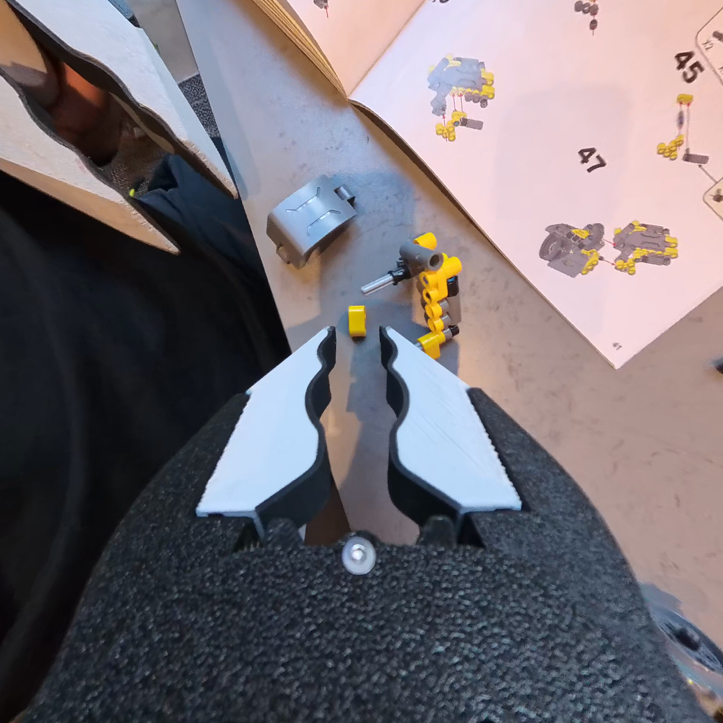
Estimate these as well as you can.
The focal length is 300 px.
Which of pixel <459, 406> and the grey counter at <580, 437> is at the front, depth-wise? Pixel <459, 406> is closest.
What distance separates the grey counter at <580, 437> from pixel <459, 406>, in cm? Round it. Straight line: 11 centimeters.
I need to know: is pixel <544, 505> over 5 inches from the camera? No
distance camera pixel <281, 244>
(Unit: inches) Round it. It's roughly 6 inches from the lens.
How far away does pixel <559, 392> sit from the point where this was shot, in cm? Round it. It's roughly 15 centimeters from the lens.
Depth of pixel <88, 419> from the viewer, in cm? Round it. Around 14 centimeters.
